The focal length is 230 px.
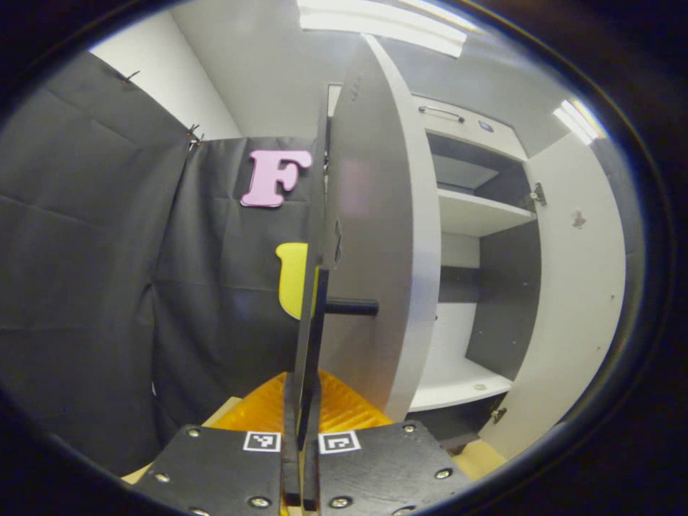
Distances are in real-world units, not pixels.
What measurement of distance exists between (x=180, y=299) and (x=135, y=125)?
87.4 centimetres

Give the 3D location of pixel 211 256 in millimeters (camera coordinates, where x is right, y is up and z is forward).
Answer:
(-522, 10, 803)

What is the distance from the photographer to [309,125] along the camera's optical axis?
7.467ft

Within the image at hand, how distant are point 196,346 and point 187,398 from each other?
37.4 cm

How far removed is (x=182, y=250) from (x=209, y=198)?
0.292 m

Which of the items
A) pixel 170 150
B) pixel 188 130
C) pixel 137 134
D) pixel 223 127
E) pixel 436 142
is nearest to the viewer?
pixel 436 142

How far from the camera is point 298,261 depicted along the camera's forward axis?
0.827 meters

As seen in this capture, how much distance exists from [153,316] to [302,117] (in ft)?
8.376

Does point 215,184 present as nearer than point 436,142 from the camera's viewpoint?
No

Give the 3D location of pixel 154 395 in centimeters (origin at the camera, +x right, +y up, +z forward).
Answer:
(-82.1, -74.2, 58.9)

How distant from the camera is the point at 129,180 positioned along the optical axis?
521 mm

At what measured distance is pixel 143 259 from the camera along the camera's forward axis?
63.0 centimetres

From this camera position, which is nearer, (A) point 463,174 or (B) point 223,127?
(A) point 463,174

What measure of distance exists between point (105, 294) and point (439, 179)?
1.192 metres

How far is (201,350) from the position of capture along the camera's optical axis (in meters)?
0.744

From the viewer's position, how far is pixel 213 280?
0.789 m

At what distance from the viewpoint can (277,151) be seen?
94.8 cm

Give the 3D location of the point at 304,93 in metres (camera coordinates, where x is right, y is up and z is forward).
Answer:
(-0.276, 1.828, 1.675)

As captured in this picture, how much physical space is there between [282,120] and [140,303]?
2.532 meters

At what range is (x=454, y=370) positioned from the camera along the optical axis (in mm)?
558

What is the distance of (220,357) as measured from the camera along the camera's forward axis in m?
0.763

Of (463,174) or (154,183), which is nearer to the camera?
(463,174)

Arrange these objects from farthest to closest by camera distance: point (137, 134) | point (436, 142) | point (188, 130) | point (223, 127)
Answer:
1. point (223, 127)
2. point (188, 130)
3. point (137, 134)
4. point (436, 142)
